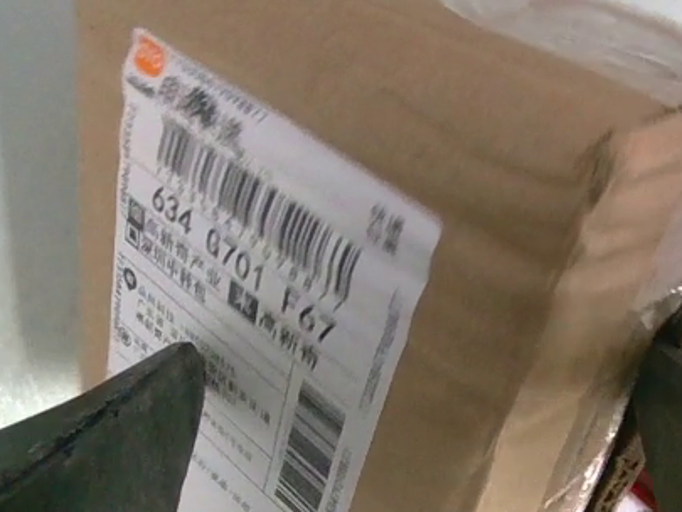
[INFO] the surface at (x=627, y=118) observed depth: 0.10 m.
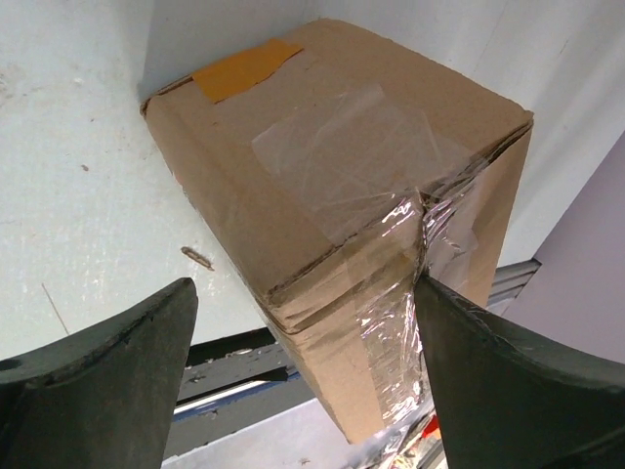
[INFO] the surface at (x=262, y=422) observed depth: 0.43 m.
